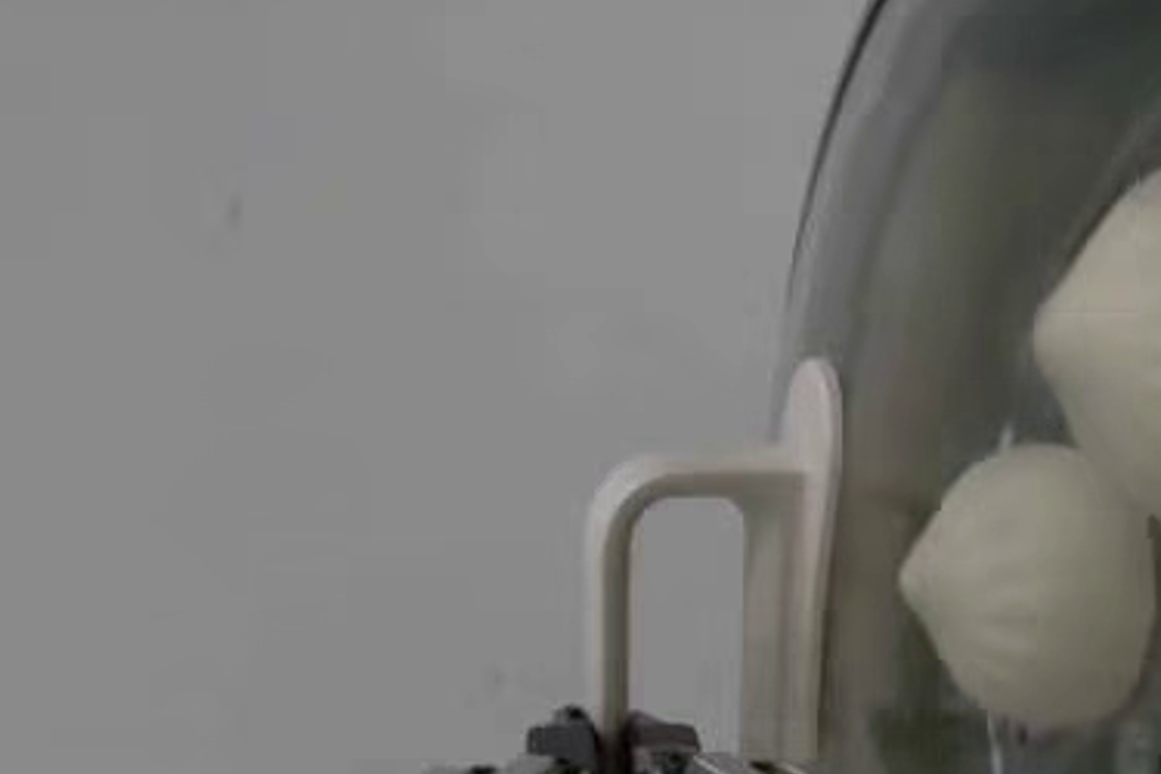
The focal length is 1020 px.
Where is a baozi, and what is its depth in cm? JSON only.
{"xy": [1029, 571], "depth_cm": 26.6}
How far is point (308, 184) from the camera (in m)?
0.51
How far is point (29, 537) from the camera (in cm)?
52.0
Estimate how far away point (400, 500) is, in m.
0.52
